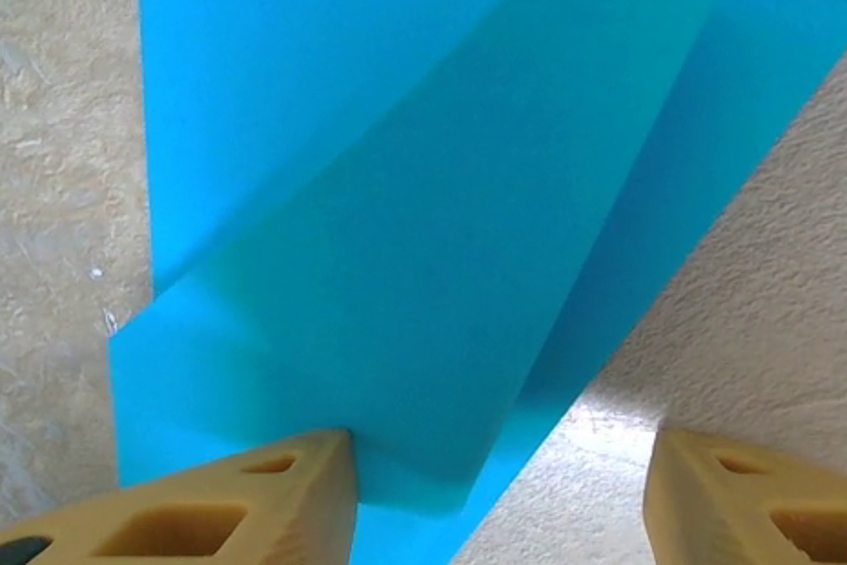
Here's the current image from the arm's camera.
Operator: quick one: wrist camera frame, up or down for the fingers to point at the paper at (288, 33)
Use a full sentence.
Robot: To aim directly at the paper at (288, 33), the end effector must shift, in its own camera frame, up.
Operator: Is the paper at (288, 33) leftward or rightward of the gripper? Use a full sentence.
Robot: The side of the gripper that the paper at (288, 33) is on is the left.
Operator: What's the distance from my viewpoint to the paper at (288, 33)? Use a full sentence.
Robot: The distance from the camera to the paper at (288, 33) is 8.5 cm.
